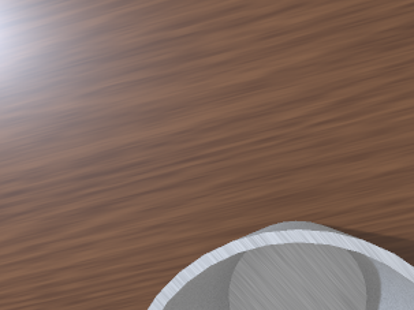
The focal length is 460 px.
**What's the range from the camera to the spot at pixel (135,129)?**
0.190 meters

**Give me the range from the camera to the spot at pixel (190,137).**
0.186 meters

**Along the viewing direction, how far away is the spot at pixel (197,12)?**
0.183 meters

